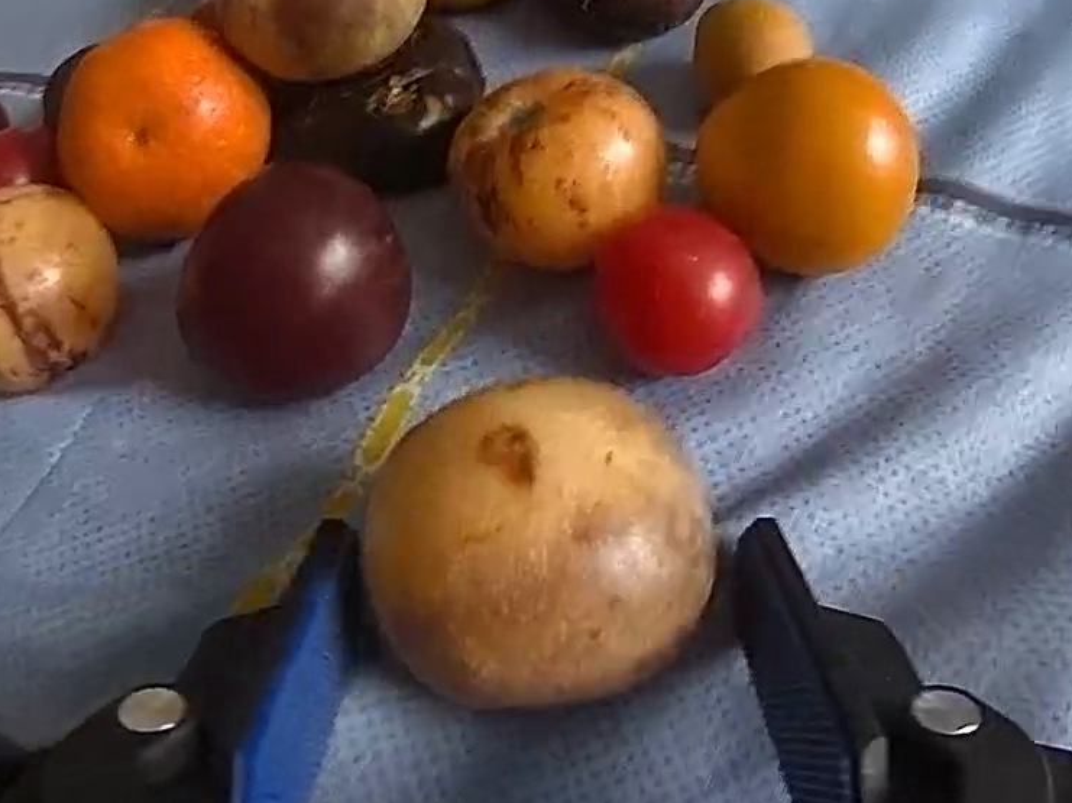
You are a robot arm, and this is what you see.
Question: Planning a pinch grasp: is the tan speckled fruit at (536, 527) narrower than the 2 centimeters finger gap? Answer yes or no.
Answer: no

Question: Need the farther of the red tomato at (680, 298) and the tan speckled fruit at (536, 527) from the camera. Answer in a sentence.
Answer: Measured from the camera, the farther of the red tomato at (680, 298) and the tan speckled fruit at (536, 527) is the red tomato.

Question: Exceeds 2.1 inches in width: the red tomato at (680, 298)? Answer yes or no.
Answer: no

